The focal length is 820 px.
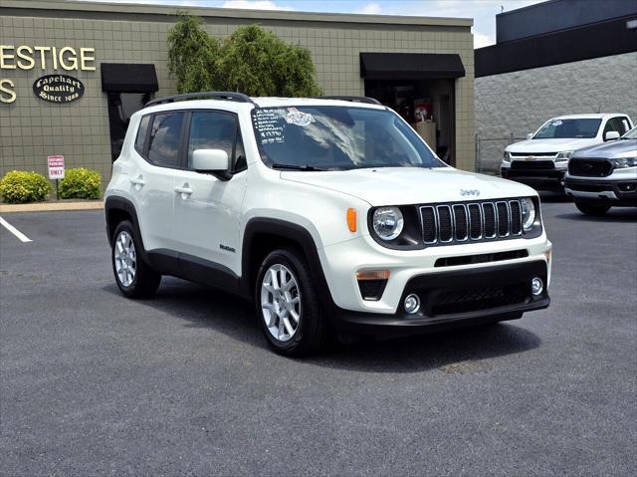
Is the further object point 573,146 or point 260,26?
point 260,26

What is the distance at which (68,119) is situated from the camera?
23094 mm

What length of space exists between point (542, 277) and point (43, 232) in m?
10.6

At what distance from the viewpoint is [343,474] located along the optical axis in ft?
12.5

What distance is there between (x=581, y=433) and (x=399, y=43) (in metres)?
23.9

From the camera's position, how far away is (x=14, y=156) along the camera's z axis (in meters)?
22.6

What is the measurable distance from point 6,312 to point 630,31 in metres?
25.1

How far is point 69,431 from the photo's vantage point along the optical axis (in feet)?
14.4

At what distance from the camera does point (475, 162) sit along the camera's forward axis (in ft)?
97.5

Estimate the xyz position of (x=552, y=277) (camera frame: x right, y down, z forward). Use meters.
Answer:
(2.51, 0.42, 8.79)

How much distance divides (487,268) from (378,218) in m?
0.82

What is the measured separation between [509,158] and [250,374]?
14.9 meters

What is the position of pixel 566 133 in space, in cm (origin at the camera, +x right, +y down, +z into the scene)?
(595, -250, 1966)

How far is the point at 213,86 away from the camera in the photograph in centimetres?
2286

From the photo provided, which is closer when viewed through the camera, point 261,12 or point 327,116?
point 327,116

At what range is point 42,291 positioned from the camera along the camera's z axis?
8.48 metres

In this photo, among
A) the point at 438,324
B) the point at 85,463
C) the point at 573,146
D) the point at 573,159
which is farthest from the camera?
the point at 573,146

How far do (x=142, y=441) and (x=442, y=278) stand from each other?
7.07 ft

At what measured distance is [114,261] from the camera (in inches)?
327

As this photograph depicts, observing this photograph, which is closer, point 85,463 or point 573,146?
point 85,463

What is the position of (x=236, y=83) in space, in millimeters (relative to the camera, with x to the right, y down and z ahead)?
(-2213, -4185, 22125)

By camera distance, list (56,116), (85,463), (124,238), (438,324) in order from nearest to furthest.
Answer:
1. (85,463)
2. (438,324)
3. (124,238)
4. (56,116)

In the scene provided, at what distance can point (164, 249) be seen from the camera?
7.29 metres
